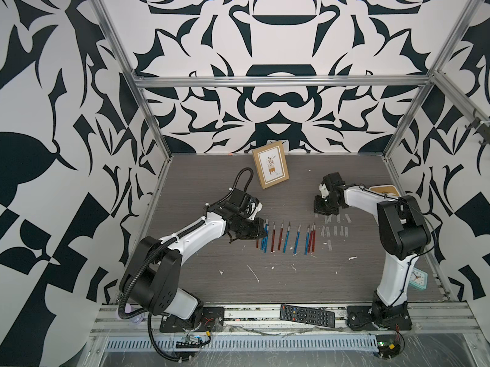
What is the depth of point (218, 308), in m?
0.782
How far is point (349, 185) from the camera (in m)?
0.773
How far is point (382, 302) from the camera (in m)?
0.657
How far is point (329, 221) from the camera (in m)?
0.979
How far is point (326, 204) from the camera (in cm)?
88.0
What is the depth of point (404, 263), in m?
0.564
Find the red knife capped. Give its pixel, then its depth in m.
(279, 243), 0.922 m
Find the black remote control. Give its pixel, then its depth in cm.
(290, 312), 76.1 cm
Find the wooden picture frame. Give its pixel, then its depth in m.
(270, 161), 1.062 m
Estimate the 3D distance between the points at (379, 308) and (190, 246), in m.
0.562
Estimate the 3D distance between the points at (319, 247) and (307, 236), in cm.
6.3
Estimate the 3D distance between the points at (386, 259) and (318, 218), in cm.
39.1
